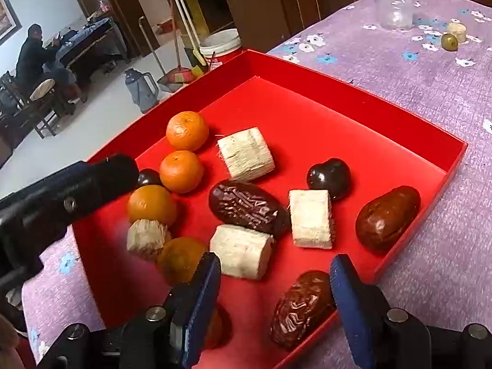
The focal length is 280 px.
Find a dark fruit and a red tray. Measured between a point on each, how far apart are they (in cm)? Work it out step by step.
Dark fruit: at (330, 175), depth ≈ 17.2 cm
Red tray: at (309, 117), depth ≈ 23.9 cm
Gap in the image plane ≈ 5.3 cm
Depth gap = 23.9 − 17.2 = 6.7 cm
Distance = √(gap in the image plane² + depth gap²) = √(5.3² + 6.7²) = 8.5 cm
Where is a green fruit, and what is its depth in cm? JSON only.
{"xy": [450, 44], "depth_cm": 27.4}
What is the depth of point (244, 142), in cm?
18.5
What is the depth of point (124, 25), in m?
2.726
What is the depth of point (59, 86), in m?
2.382
